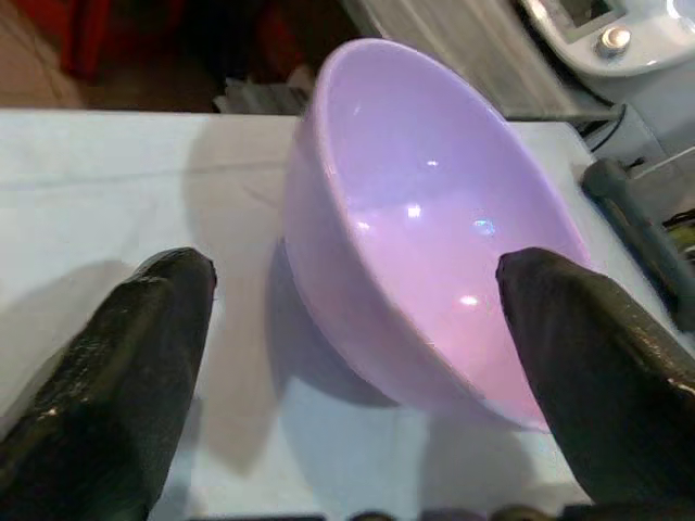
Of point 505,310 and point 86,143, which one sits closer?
point 505,310

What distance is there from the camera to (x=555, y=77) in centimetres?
50.5

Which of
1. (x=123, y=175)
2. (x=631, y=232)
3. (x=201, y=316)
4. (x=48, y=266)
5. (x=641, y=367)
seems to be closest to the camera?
(x=641, y=367)

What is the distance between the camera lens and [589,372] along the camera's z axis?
7.0 cm

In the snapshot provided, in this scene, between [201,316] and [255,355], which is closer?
[201,316]

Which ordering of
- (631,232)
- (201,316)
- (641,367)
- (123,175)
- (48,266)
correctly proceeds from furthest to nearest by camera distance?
1. (631,232)
2. (123,175)
3. (48,266)
4. (201,316)
5. (641,367)

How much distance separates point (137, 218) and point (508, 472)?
16.9cm

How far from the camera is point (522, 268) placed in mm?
94

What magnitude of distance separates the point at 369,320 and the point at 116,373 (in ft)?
0.197

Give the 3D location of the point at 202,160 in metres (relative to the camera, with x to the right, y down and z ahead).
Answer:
(-0.053, -0.034, 0.160)

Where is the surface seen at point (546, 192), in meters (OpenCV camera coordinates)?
(0.089, -0.027, 0.197)

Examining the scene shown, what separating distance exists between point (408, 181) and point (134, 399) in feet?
0.515

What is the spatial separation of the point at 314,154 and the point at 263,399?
0.242ft

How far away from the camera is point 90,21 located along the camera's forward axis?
30.46 inches

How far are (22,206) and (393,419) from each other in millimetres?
131

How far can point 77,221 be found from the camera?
12.4cm

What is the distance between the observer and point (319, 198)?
0.103m

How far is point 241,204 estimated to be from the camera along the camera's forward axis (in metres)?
0.161

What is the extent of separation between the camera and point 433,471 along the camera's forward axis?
0.156 meters

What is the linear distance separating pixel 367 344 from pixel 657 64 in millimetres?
630

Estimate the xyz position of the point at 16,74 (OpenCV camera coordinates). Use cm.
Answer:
(-61.3, -33.1, 81.8)

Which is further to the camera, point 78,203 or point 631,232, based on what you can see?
point 631,232

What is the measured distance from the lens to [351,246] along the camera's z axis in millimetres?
101
